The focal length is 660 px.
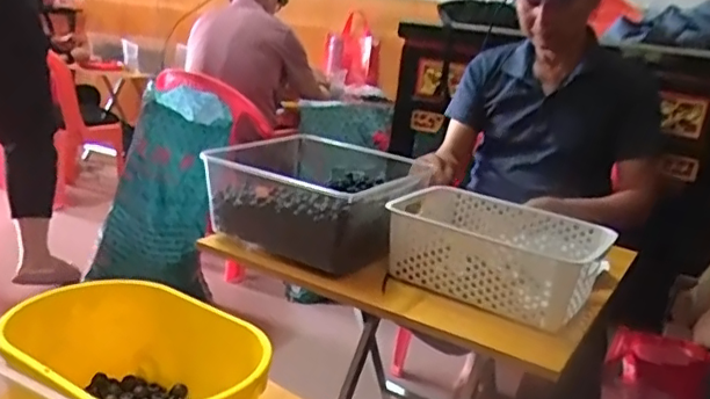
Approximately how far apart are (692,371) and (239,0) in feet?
5.498

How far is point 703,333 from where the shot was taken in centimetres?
154.7

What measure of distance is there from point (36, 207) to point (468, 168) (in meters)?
1.209

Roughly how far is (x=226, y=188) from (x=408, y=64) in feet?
3.655

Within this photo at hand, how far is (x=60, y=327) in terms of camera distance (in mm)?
618

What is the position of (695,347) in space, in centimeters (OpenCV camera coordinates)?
(79.0, 34.3, 152.1)

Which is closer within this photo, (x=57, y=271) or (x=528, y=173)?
(x=528, y=173)

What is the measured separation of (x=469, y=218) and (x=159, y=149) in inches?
33.38

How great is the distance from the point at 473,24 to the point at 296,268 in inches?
42.38

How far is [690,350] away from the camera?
5.004 feet

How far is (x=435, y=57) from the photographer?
197.4 cm

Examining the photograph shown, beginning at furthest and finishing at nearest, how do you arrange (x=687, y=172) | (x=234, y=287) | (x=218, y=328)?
(x=234, y=287), (x=687, y=172), (x=218, y=328)

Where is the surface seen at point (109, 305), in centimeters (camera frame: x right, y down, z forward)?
(-23.5, 10.2, 62.7)

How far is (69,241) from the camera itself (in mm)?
2272

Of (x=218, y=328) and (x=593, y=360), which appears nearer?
(x=218, y=328)

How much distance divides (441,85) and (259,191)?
107.4cm

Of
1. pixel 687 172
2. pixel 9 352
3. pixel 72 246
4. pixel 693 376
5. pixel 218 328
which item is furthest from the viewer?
pixel 72 246

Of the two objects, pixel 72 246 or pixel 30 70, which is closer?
pixel 30 70

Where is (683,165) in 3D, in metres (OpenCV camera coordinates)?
(0.886, -0.092, 1.765)

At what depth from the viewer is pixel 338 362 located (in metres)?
1.908

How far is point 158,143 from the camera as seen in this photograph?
160.7 cm

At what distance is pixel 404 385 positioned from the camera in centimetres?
173.7

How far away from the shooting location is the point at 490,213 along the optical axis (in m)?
1.106
